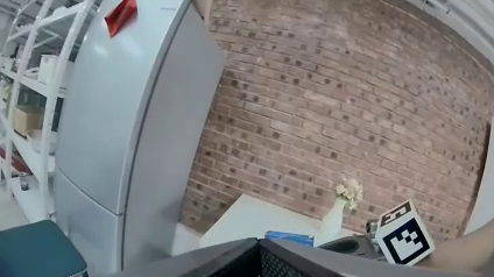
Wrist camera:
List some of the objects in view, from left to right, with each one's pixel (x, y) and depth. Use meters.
1. white flower vase: [331, 222], 0.799 m
2. potted plant: [348, 193], 0.733 m
3. white cube with marker: [402, 236], 0.174 m

